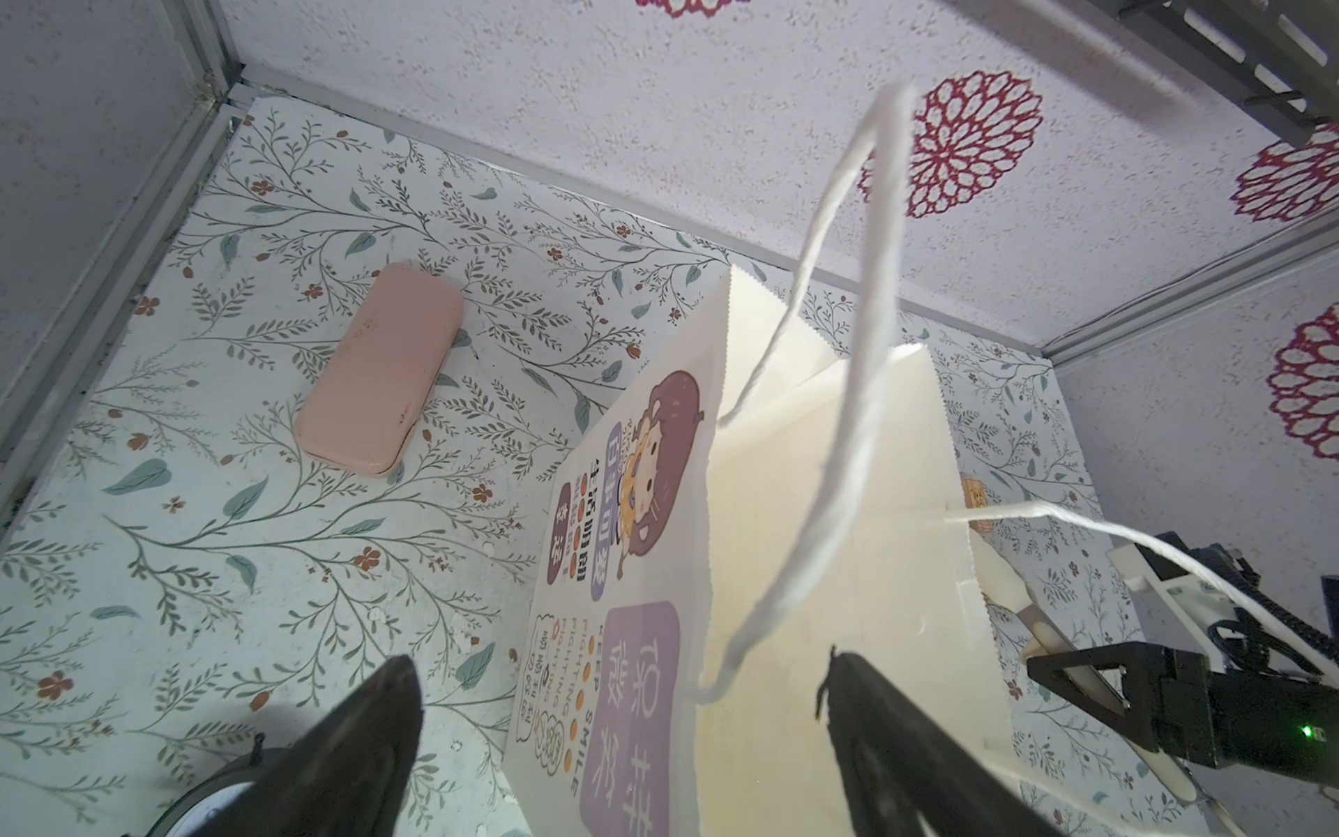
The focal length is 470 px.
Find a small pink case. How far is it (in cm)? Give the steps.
Location: (365, 402)
Endpoints: (336, 464), (424, 273)
Size in the image = √((424 - 336)² + (464 - 273)²) = 210 px
True size ≈ 16.2 cm
Distance from the camera = focal length × true size / size in the image = 470 × 16.2 / 210 = 36.3 cm
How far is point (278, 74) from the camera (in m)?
0.477
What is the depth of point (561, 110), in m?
0.501
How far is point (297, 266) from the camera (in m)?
0.397
